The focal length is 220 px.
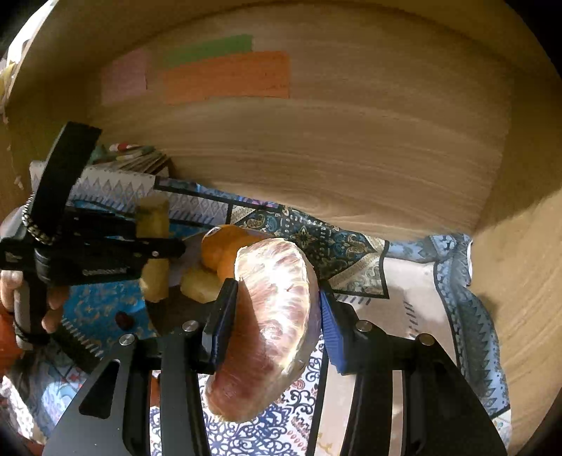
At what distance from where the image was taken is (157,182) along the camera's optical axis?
27.3 centimetres

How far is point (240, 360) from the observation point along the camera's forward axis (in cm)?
8.3

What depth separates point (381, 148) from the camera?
0.761ft

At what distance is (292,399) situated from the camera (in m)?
0.153

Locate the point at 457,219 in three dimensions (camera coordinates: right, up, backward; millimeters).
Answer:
(275, 20, -242)

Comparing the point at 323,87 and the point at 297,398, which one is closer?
the point at 297,398

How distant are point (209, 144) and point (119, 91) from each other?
9.20 inches

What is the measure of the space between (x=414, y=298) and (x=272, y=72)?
341 millimetres

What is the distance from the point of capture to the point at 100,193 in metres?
0.228

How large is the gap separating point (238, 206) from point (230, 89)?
0.559ft

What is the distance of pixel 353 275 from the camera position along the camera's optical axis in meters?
0.278

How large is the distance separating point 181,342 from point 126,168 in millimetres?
301

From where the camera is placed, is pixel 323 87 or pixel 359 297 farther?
pixel 359 297

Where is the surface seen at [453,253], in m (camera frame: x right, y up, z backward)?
(0.267, -0.032, -0.243)

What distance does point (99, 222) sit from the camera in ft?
0.509

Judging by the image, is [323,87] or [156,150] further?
[156,150]

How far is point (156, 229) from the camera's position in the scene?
0.162 meters
